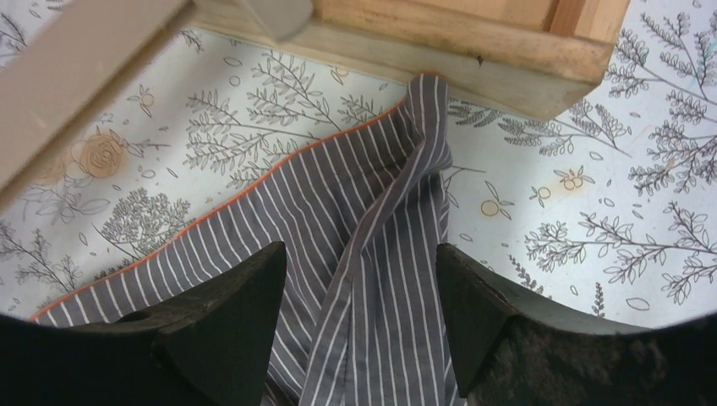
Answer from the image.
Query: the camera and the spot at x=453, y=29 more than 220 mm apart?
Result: no
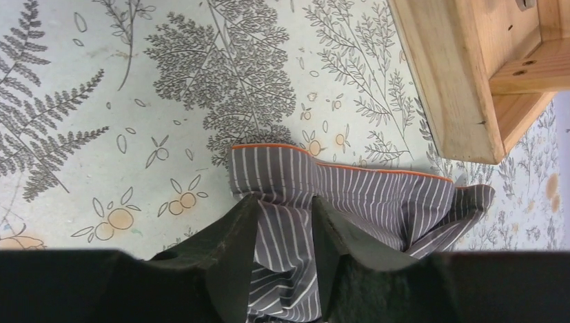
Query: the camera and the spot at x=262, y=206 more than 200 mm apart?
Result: no
